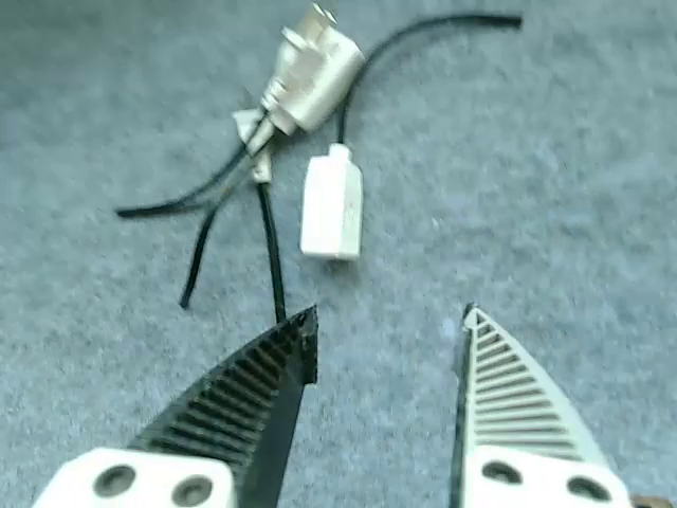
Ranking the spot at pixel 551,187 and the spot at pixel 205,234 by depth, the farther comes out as the spot at pixel 205,234.
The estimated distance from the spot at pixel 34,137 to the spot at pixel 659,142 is 328 mm.
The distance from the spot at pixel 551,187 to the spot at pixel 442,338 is 83 mm.
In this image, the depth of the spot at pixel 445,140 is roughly 221 mm.
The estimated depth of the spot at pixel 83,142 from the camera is 276 mm.
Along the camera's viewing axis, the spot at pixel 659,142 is 199 mm out.
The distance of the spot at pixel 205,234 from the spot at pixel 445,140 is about 131 mm.
